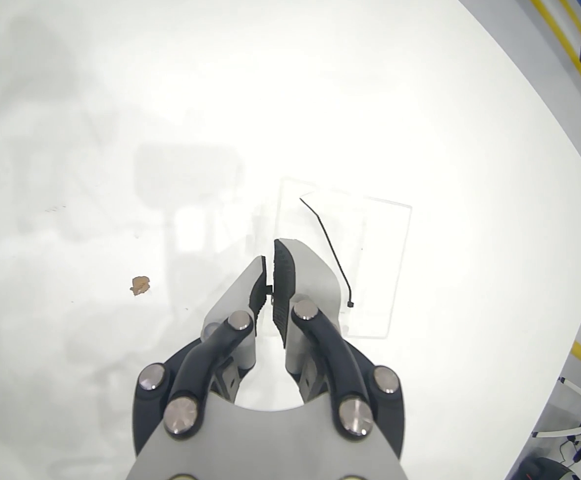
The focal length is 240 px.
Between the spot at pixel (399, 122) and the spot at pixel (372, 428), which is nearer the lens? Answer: spot at pixel (372, 428)
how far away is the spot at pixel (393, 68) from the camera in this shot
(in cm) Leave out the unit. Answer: 21.3
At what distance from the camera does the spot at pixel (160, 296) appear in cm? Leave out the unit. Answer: 16.1
